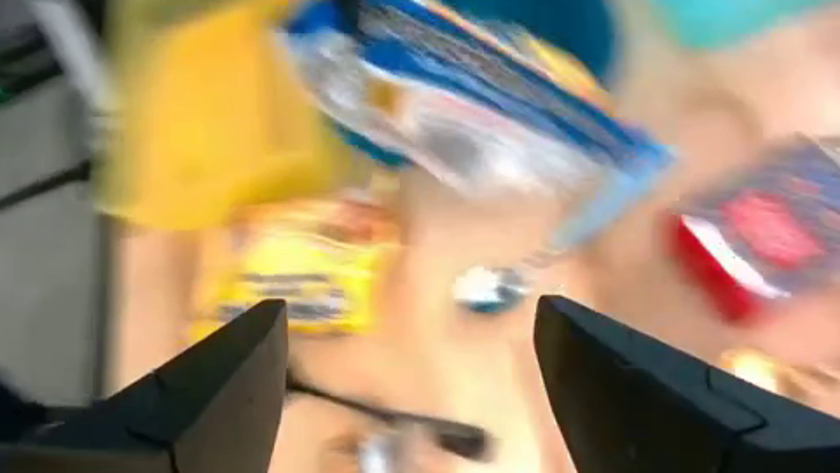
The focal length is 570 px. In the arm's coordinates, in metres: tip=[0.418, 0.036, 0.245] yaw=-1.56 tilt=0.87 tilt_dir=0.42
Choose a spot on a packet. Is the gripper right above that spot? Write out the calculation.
Packet: at (460, 79)
Where the gripper would land: (579, 432)
Offset right in the picture ≈ 0.000 m
Offset up in the picture ≈ 0.092 m
Picture right, in the arm's axes = (cos(yaw), sin(yaw)) = (cos(-1.56), sin(-1.56)) = (0.011, -1.000)
Picture up, in the arm's axes = (-sin(yaw), cos(yaw)) = (1.000, 0.011)
Move = offset right × picture right + offset up × picture up = 0.000 × (0.011, -1.000) + 0.092 × (1.000, 0.011) = (0.092, 0.001) m
New position = tip + move = (0.418, 0.036) + (0.092, 0.001) = (0.510, 0.037) m
Distance to move = √(0.092² + 0.001²) = 0.092 m
Lined up (within 0.02 m)? 0.092 ≥ 0.02, so no
